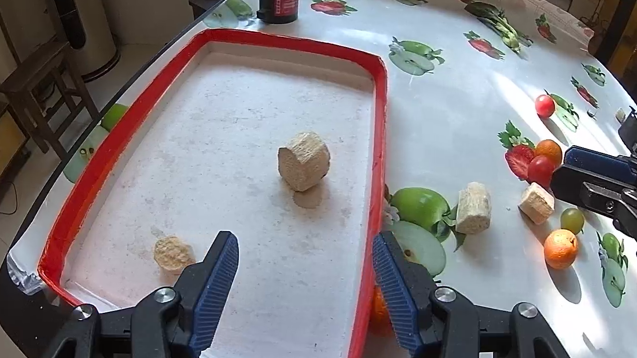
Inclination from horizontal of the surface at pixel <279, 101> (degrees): 1 degree
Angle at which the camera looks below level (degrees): 55 degrees
